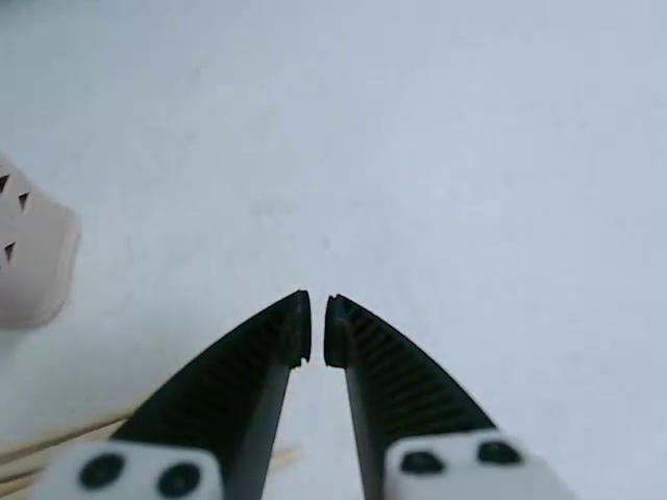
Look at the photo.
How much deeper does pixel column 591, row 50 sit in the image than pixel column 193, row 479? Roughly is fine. It's 24cm deeper.
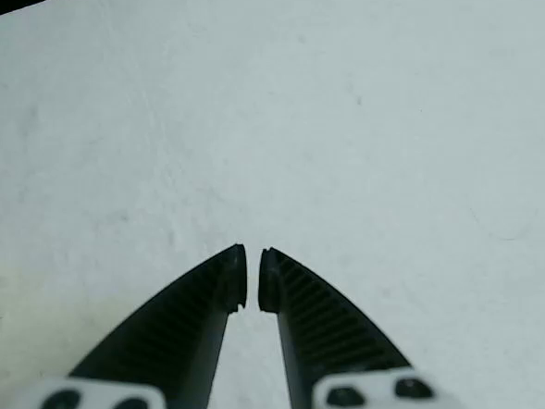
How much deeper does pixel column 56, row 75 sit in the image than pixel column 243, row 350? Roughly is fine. It's 9cm deeper.
